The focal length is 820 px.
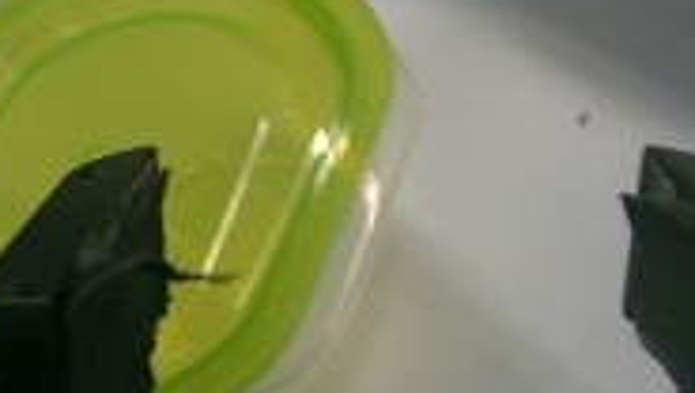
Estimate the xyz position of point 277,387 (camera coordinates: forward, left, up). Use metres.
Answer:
(0.178, 0.015, -0.041)

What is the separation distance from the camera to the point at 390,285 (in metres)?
0.180

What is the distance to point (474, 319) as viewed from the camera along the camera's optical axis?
17.0 cm

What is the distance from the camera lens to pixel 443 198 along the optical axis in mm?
185

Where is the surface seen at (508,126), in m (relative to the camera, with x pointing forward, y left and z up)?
(0.189, -0.037, 0.016)

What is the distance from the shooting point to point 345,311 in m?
0.179

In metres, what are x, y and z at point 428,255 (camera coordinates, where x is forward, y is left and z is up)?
(0.180, -0.017, -0.013)

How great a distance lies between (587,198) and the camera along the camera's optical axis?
0.571 feet

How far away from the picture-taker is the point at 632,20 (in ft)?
0.626

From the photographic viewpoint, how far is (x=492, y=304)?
6.70 inches

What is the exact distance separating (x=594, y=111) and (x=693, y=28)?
3.0cm

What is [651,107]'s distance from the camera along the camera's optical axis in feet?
0.586

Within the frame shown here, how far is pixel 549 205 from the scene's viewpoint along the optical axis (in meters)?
0.176
